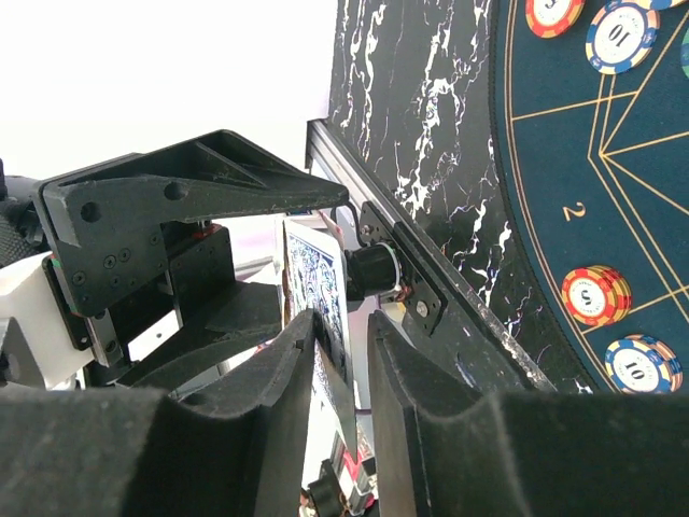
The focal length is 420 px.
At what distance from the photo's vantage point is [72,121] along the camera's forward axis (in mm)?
552

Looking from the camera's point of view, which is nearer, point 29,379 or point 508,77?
point 29,379

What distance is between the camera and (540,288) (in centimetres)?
33.7

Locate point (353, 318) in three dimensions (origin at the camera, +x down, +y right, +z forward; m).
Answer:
(0.096, 0.015, 0.733)

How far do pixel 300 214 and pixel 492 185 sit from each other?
22.7 centimetres

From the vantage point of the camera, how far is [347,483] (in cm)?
99.7

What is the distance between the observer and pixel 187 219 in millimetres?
184

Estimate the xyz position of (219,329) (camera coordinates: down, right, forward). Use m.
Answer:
(0.036, -0.068, 0.227)

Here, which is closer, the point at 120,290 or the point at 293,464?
the point at 293,464

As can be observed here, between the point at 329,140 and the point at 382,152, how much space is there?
17.2 centimetres

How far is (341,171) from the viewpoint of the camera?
25.77 inches

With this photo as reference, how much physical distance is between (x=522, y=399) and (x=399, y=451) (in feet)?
0.103

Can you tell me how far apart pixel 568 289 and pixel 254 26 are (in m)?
0.518

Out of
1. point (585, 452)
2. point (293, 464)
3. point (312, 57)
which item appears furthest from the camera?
point (312, 57)

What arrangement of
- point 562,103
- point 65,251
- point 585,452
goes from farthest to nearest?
point 562,103 → point 65,251 → point 585,452

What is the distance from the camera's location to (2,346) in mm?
154

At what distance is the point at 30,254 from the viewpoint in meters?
0.214

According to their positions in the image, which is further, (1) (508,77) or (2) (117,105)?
(2) (117,105)

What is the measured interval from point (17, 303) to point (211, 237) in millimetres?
95

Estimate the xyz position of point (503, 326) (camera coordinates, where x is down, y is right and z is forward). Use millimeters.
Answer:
(60, 149, 397)

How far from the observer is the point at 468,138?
379 millimetres

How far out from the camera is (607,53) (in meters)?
0.244

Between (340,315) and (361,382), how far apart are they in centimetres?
67.8
